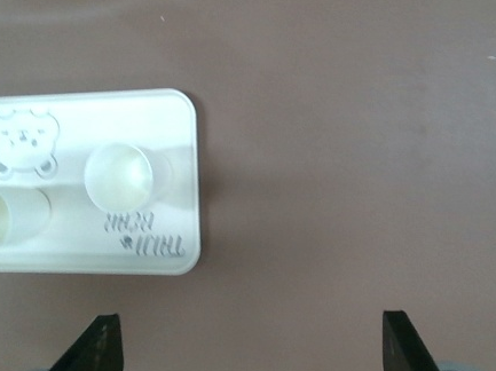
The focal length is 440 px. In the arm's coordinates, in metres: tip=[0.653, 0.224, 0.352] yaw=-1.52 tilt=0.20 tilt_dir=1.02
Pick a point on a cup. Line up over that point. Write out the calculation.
Cup: at (17, 213)
Where the gripper would land: (320, 209)
Gap right in the picture ~ -0.339 m
Gap up in the picture ~ 0.000 m
Picture right, in the arm's axes = (cos(yaw), sin(yaw)) = (cos(-1.52), sin(-1.52)) = (0.051, -0.999)
Picture up, in the arm's axes = (-sin(yaw), cos(yaw)) = (0.999, 0.051)
Move = gap right * picture right + gap up * picture up = -0.339 * (0.051, -0.999) + 0.000 * (0.999, 0.051) = (-0.017, 0.339) m
New position = tip + move = (0.653, 0.224) + (-0.017, 0.339) = (0.636, 0.563) m
Length of the move = sqrt((-0.017)**2 + 0.339**2) = 0.339 m
Lined up before the move (within 0.02 m)? 0.339 >= 0.02, so no
